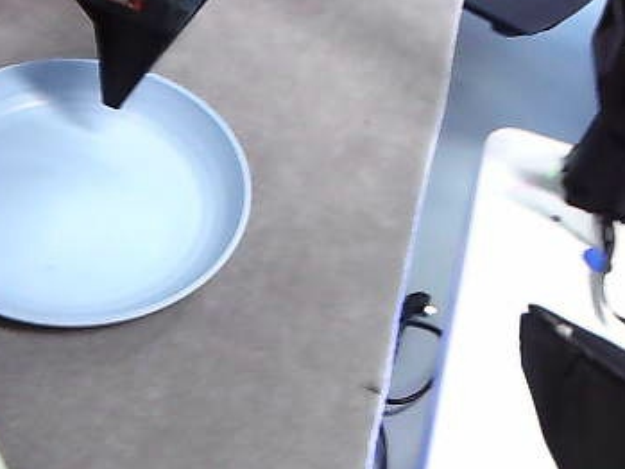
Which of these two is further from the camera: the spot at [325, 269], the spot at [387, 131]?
The spot at [387, 131]

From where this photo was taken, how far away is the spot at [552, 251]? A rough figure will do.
Around 0.54 meters

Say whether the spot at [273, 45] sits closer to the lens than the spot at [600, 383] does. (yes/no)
No

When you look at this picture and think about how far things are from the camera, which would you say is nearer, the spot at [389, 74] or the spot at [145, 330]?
The spot at [145, 330]

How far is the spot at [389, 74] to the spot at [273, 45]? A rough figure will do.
Around 0.09 meters

